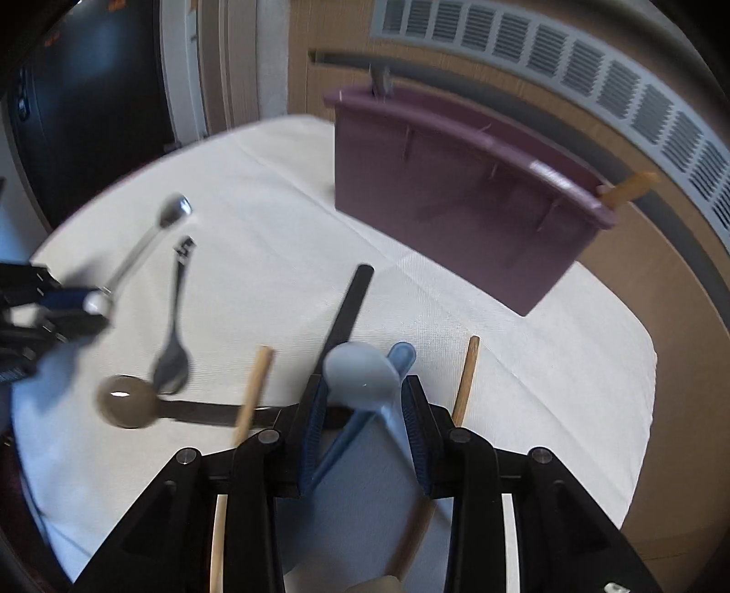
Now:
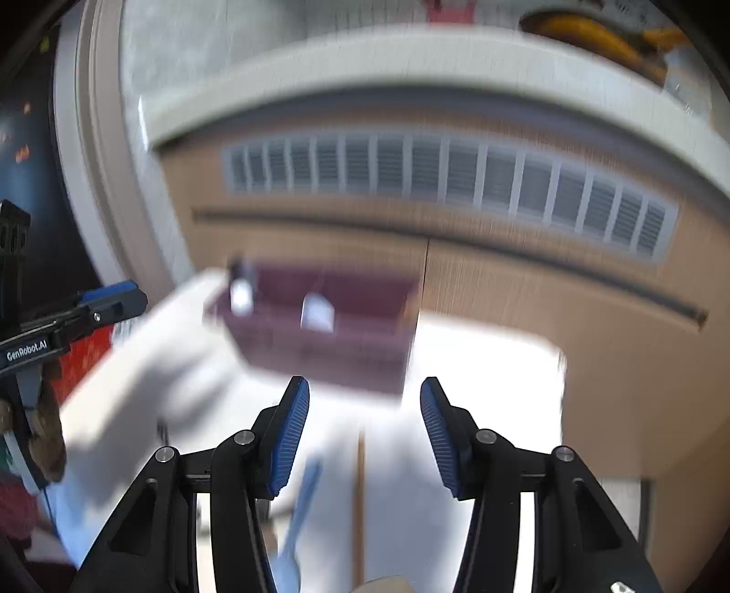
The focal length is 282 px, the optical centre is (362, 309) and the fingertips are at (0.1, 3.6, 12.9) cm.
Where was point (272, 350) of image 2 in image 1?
[398, 180]
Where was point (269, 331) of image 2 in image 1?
[414, 129]
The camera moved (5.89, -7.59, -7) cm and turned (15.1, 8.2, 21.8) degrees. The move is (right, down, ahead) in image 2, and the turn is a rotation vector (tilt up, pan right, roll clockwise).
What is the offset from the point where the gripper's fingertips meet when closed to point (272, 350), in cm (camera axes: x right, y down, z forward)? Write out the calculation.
Same point in image 1: (398, 180)
Lens distortion: too large to triangulate
Depth by eye ≈ 26.6 cm
Right of the camera ≈ -8.9 cm
Down from the camera ≈ 4.1 cm
Offset = (right, down, depth) - fingertips = (-8.9, 4.1, 26.6) - (0.1, 3.6, 12.9) = (-9.0, 0.5, 13.7) cm
Between the fingers? no
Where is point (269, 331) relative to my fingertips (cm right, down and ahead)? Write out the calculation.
Same point in image 1: (414, 129)
Lens distortion: too large to triangulate
Depth by eye ≈ 23.9 cm
Right of the camera ≈ -8.2 cm
Down from the camera ≈ 2.0 cm
Offset = (right, down, depth) - fingertips = (-8.2, 2.0, 23.9) - (0.1, 3.6, 12.9) = (-8.3, -1.6, 11.0) cm
Between the fingers? no
